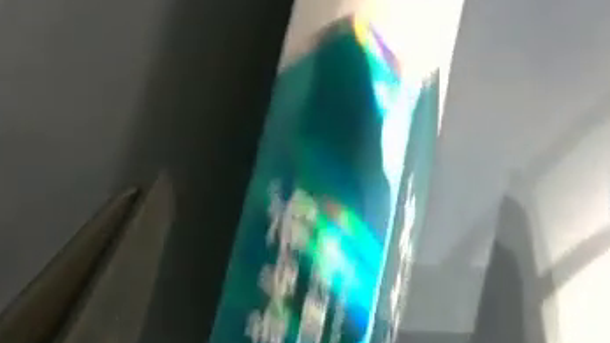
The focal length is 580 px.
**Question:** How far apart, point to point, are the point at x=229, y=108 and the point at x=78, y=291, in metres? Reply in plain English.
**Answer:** Between the point at x=229, y=108 and the point at x=78, y=291, the distance is 0.126 m.

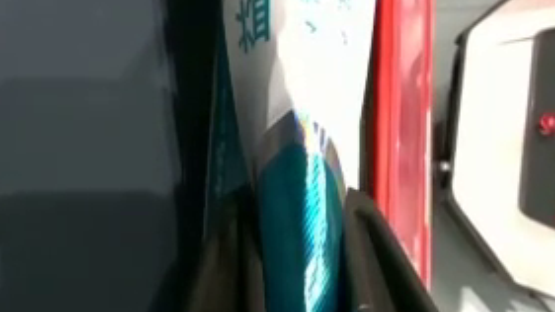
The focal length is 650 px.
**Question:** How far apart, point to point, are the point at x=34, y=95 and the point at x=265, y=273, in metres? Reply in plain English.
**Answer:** Between the point at x=34, y=95 and the point at x=265, y=273, the distance is 0.101 m.

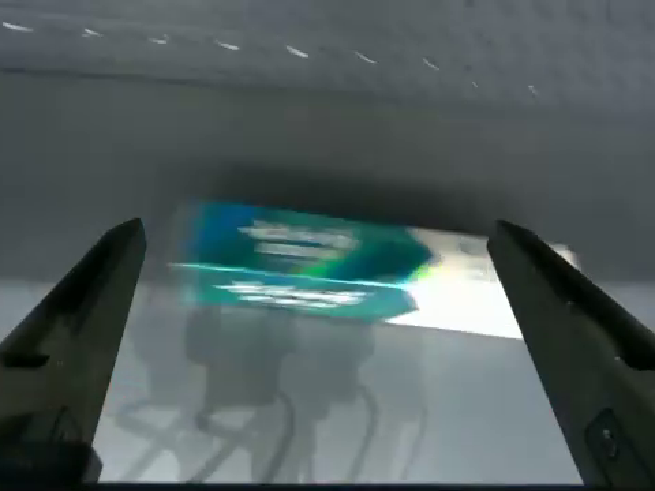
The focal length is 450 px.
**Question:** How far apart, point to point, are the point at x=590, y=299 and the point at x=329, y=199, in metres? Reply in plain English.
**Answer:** Between the point at x=590, y=299 and the point at x=329, y=199, the distance is 0.222 m.

